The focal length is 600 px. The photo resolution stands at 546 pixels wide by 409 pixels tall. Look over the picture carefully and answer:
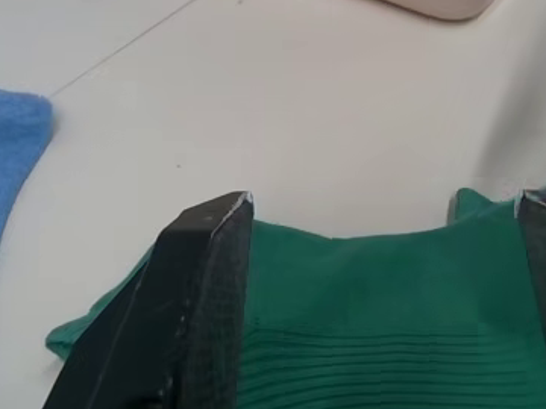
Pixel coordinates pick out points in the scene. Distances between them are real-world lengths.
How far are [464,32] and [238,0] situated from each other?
0.126 meters

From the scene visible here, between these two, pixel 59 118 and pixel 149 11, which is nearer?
pixel 59 118

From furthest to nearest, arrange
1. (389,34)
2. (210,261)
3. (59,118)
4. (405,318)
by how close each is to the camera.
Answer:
(389,34)
(59,118)
(405,318)
(210,261)

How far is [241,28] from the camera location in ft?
1.011

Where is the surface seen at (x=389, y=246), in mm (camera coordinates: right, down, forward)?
(41, 14, 211)

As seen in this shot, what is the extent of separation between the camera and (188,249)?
7.4 cm

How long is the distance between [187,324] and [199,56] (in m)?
0.241

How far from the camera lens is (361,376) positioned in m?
0.177

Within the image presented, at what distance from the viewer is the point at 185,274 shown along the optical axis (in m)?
0.070

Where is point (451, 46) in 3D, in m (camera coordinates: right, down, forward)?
(0.095, -0.084, 0.307)

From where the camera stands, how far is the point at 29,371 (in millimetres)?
181

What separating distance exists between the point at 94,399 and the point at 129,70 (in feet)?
0.777

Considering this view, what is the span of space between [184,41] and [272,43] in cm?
4.4

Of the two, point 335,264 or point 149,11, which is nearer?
point 335,264

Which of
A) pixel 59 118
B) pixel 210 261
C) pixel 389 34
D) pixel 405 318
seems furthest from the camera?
pixel 389 34

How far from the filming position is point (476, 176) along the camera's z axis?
0.793ft

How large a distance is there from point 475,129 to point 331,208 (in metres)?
0.086

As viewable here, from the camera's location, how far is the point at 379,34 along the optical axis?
0.312 metres

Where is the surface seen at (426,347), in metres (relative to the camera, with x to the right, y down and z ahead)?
(0.046, 0.043, 0.181)

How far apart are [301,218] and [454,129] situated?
9.0 centimetres

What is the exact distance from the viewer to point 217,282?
7.4 cm

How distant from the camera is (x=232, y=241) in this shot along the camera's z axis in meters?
0.083

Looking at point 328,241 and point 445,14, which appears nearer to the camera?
point 328,241
